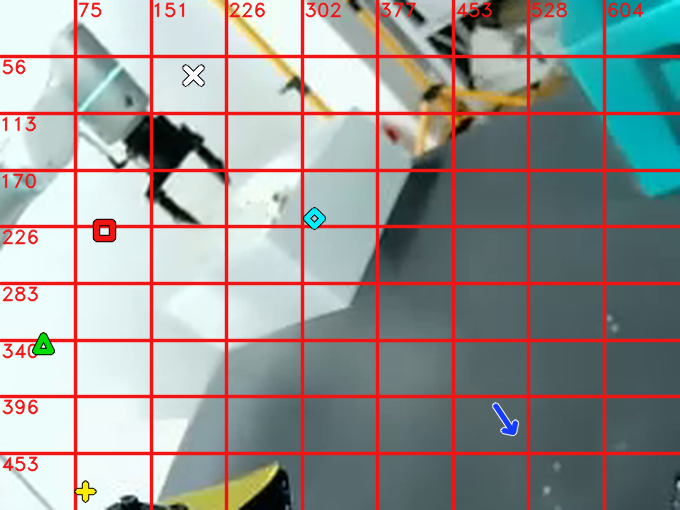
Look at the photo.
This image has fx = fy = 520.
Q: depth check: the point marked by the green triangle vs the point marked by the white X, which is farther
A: the point marked by the white X
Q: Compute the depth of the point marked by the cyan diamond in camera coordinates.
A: 0.67 metres
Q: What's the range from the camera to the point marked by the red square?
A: 1.68 metres
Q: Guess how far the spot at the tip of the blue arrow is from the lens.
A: 0.34 metres
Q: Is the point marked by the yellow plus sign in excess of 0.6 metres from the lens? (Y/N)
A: Y
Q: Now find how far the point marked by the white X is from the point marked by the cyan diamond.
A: 1.61 metres
